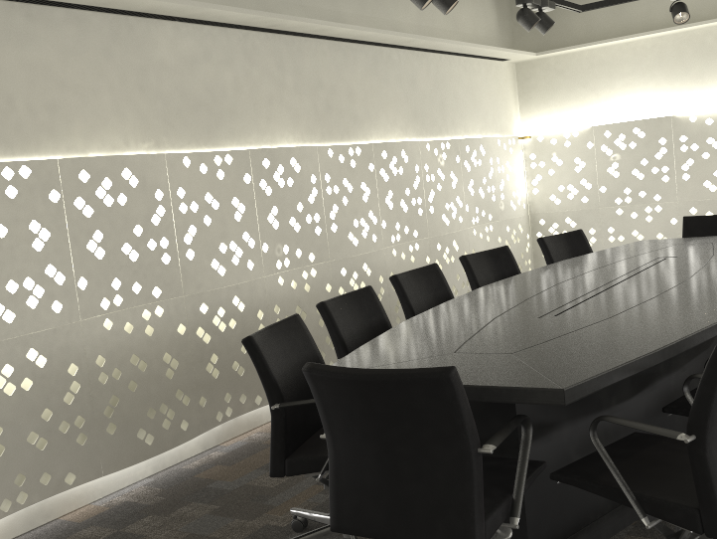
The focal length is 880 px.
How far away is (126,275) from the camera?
3737 mm

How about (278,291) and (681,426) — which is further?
(278,291)

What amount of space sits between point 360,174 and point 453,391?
11.4ft

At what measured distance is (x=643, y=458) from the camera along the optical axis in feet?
7.58

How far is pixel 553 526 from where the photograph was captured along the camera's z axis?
257 centimetres

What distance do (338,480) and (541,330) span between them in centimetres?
91

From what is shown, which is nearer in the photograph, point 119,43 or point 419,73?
point 119,43

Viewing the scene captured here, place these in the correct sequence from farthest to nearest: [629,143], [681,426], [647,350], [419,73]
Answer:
[629,143] → [419,73] → [681,426] → [647,350]

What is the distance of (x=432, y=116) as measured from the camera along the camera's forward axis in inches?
245

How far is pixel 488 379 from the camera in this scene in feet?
7.30

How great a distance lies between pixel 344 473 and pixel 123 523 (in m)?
1.47

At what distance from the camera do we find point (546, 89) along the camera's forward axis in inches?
291

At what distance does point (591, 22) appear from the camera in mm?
7118

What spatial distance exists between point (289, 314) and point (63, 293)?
1.48 meters

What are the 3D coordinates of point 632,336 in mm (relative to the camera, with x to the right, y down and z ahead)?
(783, 192, 2556)

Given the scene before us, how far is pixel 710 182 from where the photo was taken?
6668mm

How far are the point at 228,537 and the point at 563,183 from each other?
16.4 feet

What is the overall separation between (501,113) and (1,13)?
464 centimetres

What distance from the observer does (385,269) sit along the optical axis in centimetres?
550

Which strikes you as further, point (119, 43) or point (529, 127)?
point (529, 127)

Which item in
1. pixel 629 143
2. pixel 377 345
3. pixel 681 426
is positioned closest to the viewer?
pixel 377 345

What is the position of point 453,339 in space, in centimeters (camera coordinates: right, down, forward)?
(30, 22, 280)

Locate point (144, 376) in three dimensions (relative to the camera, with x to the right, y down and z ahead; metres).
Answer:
(-0.93, 0.46, 3.78)
